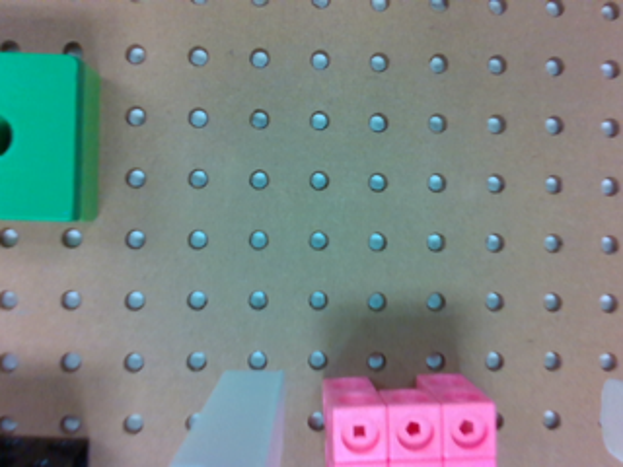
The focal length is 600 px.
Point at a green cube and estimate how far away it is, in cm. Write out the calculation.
Pixel: (51, 92)
Opposite edges: (49, 55), (49, 220)
Size in pixels = 220 - 55 = 165 px
True size ≈ 5.9 cm
Depth = focal length × true size / size in pixels = 600 × 5.9 / 165 = 21.5 cm
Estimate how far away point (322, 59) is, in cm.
25.3
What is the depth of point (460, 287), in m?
0.256
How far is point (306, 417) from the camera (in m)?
0.252
